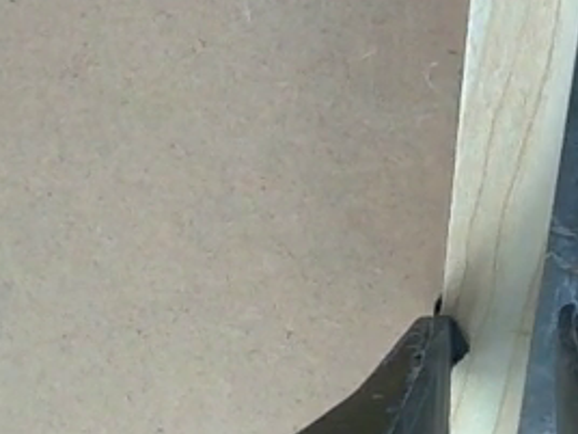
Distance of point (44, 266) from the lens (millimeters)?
181 mm
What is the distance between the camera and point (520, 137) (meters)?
0.133 m
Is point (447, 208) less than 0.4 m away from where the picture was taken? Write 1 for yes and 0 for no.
1
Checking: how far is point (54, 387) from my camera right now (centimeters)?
19.5 cm
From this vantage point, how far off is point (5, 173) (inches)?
6.9 in
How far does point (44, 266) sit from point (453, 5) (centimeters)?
8.9 cm
